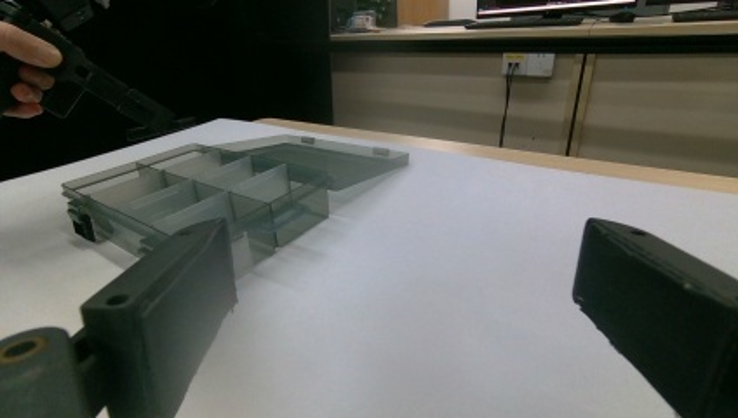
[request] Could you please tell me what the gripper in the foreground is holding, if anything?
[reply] Nothing; its jaws are open.
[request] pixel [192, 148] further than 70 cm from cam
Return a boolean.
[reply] False
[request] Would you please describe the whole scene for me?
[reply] A translucent grey compartment box with its lid open sits on a white tabletop, with two dark gripper jaws in the foreground. A hand holding a black device is visible at the upper left. In the background there is a desk with a screen on it and a wall outlet with a black cable plugged in below.
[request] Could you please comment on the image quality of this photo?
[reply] The image is somewhat soft and grainy, with dim, muted lighting.
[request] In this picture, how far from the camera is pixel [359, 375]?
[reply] Around 18.4 cm.
